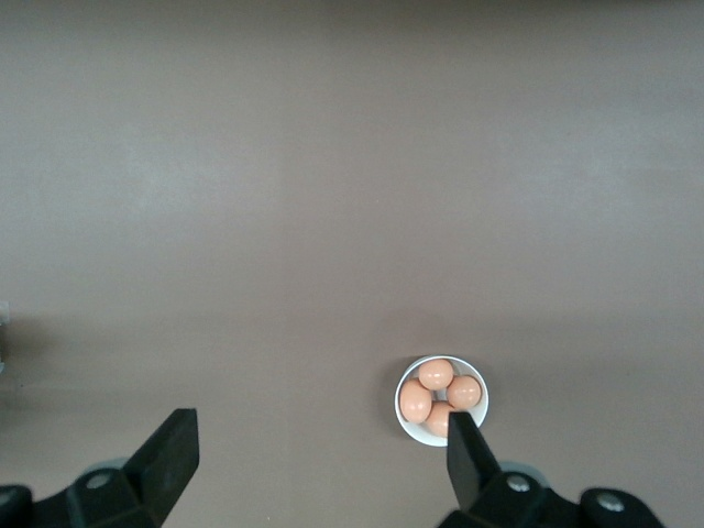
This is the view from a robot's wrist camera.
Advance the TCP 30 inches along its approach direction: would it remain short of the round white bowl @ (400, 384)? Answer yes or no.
no
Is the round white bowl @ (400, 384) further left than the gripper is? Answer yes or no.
no
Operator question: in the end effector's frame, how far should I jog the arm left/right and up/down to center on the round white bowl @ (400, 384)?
2.9 inches right, 5.4 inches down
